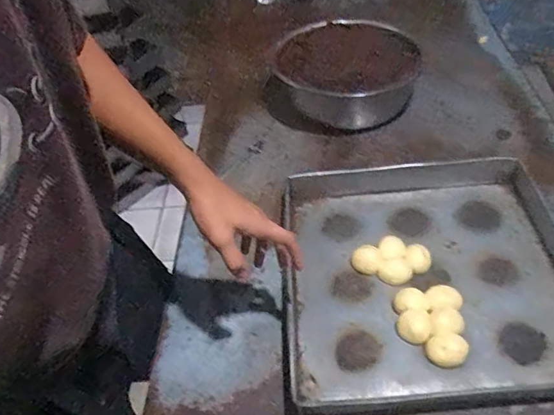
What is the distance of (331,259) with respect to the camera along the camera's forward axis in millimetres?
822

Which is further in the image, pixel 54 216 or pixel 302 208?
pixel 302 208

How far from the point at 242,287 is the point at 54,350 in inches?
14.90

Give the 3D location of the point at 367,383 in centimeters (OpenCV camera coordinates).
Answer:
(12.8, 25.0, 64.7)

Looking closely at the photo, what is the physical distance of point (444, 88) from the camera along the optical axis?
3.881ft

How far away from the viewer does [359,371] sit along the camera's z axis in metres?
0.67

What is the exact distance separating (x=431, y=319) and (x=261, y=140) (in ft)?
1.88

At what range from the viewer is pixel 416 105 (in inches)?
43.87

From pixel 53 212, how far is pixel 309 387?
0.44m

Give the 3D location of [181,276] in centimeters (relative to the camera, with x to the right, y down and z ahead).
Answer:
(-16.3, 12.1, 82.6)

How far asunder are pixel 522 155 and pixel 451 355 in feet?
1.85

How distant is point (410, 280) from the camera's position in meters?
0.77

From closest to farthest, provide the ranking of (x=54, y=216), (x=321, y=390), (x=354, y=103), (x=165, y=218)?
(x=54, y=216)
(x=321, y=390)
(x=354, y=103)
(x=165, y=218)

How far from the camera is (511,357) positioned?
66.4 cm

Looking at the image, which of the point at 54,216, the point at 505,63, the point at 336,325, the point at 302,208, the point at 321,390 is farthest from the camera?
the point at 505,63

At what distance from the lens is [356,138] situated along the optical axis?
1.08 m

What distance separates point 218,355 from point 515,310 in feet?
1.56

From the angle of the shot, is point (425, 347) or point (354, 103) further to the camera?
point (354, 103)

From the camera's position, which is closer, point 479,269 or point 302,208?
point 479,269

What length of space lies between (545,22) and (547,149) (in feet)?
4.86

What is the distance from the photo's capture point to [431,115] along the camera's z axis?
1.08m

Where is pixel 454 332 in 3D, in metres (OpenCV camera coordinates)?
(0.271, 0.190, 0.686)

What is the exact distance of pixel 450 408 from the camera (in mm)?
605
